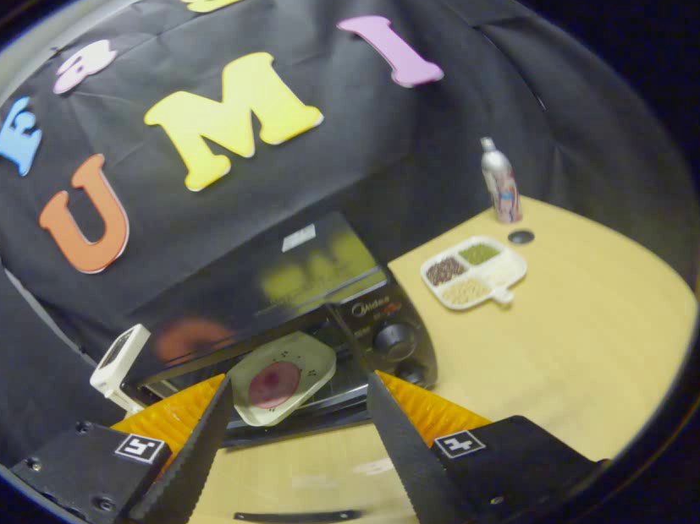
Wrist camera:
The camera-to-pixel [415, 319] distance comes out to 21.1 centimetres.
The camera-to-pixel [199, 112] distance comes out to 46.2 centimetres.
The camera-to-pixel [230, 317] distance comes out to 25.7 centimetres.
